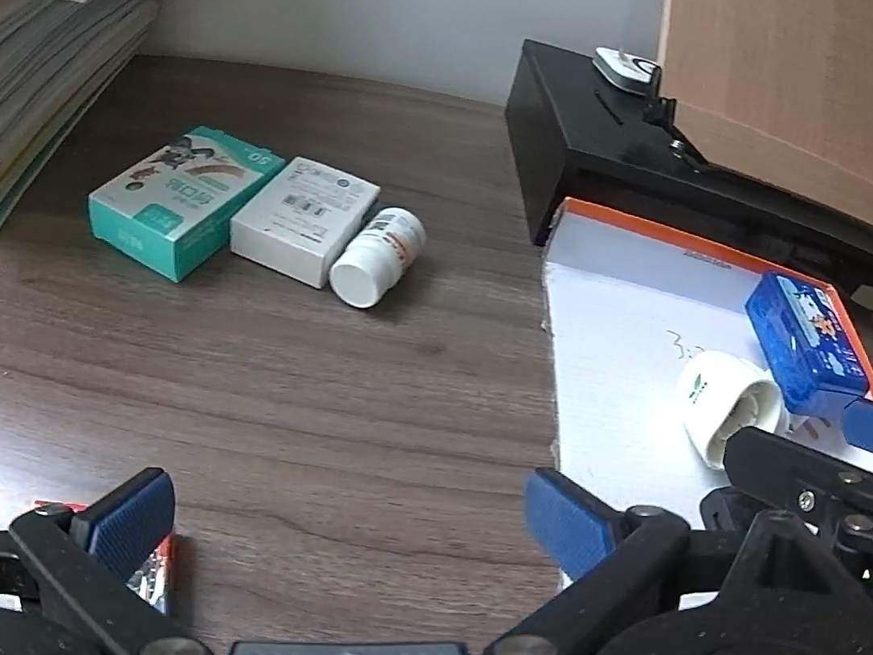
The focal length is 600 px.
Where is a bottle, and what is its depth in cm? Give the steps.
Pixel: (377, 258)
Edge pixels: (355, 237), (401, 278)
Apparent size = √((401 − 355)² + (278 − 237)²) = 62 px
True size ≈ 3.3 cm
Distance = focal length × true size / apparent size = 600 × 3.3 / 62 = 31.9 cm
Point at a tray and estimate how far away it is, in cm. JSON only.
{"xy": [611, 368], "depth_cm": 31.9}
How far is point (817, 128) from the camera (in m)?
0.338
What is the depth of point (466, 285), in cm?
34.9
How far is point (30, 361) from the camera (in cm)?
27.5
